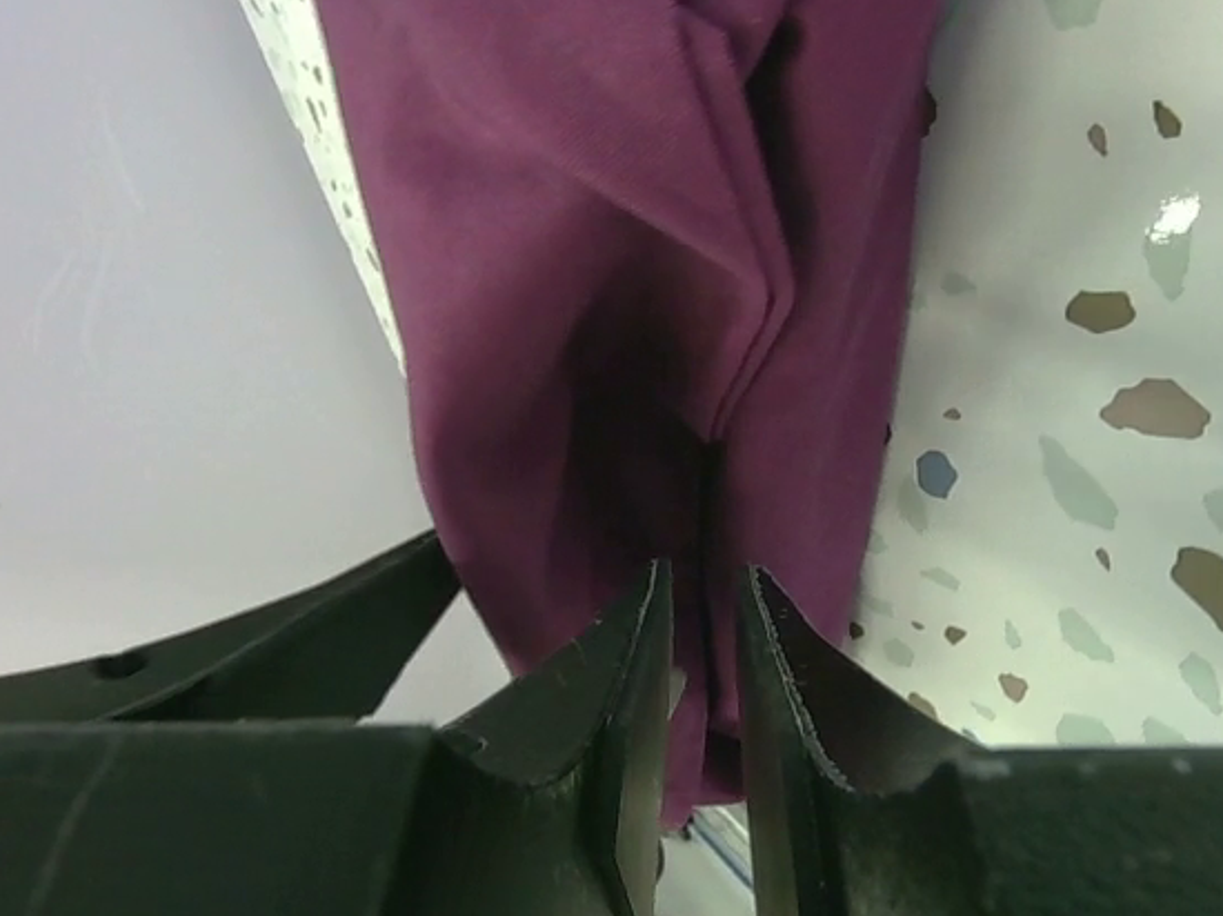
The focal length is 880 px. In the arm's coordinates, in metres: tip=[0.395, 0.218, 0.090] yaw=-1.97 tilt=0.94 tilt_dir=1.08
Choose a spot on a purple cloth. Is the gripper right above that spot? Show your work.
Purple cloth: pixel (634, 136)
Going straight down, the gripper lands at: (1016, 394)
Error right in the image ≈ -0.027 m
Error up in the image ≈ 0.064 m
Image right, in the arm's axes = (cos(yaw), sin(yaw)) = (cos(-1.97), sin(-1.97)) = (-0.389, -0.921)
Image up, in the arm's axes = (-sin(yaw), cos(yaw)) = (0.921, -0.389)
Move = error right * image right + error up * image up = -0.027 * (-0.389, -0.921) + 0.064 * (0.921, -0.389) = (0.069, 0.000) m
Target = tip + move = (0.395, 0.218) + (0.069, 0.000) = (0.464, 0.218) m
Length of the move = sqrt(0.069^2 + 0.000^2) = 0.069 m
Lined up (within 0.02 m)? 0.069 >= 0.02, so no
